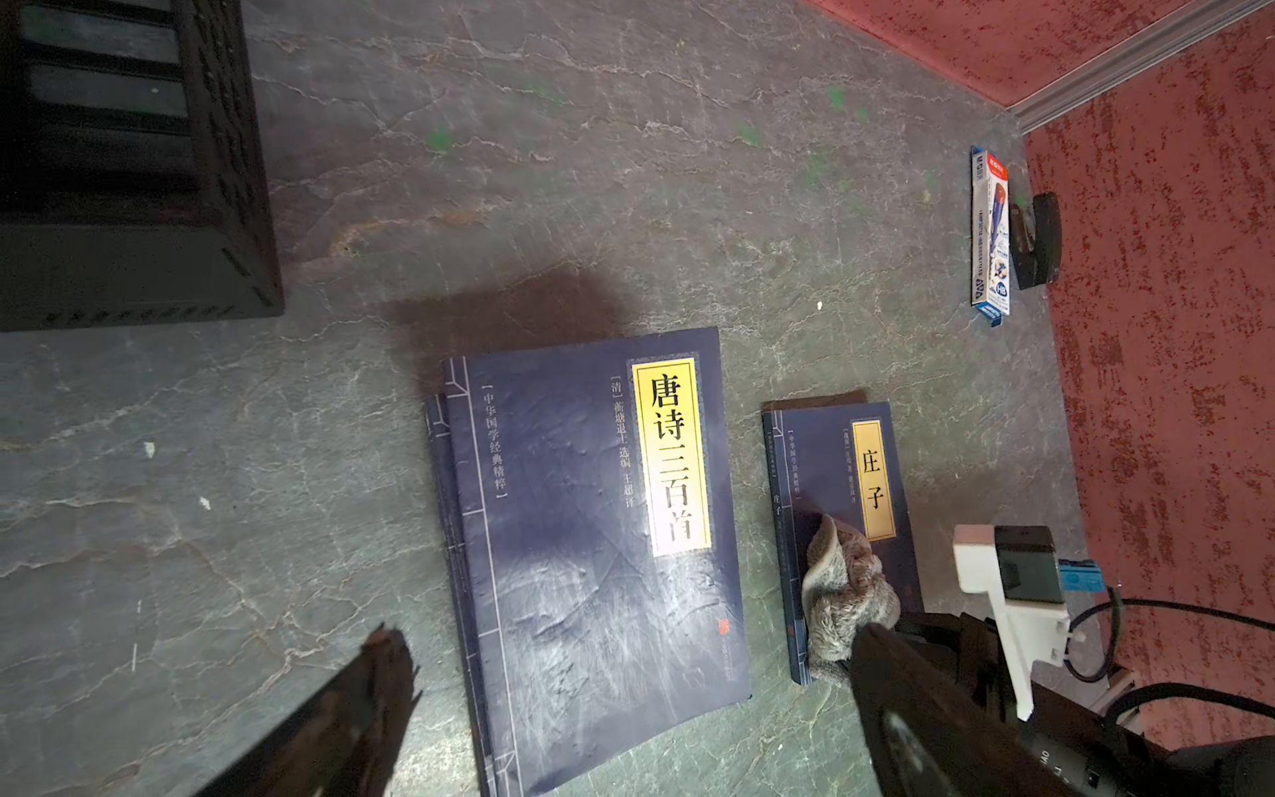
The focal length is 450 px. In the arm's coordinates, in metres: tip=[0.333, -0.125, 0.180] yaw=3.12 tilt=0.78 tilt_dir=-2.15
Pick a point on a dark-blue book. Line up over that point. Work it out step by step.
Dark-blue book: at (828, 469)
Where the gripper would land: (508, 559)
Gap right in the picture ≈ 0.258 m
Gap up in the picture ≈ 0.040 m
Picture right, in the arm's axes = (cos(yaw), sin(yaw)) = (cos(3.12), sin(3.12)) = (-1.000, 0.022)
Picture up, in the arm's axes = (-sin(yaw), cos(yaw)) = (-0.022, -1.000)
Move = gap right × picture right + gap up × picture up = 0.258 × (-1.000, 0.022) + 0.040 × (-0.022, -1.000) = (-0.259, -0.034) m
Goal = tip + move = (0.333, -0.125) + (-0.259, -0.034) = (0.074, -0.159) m
Length of the move = √((-0.259)² + (-0.034)²) = 0.261 m
Lined up before the move (within 0.02 m)? 0.261 ≥ 0.02, so no
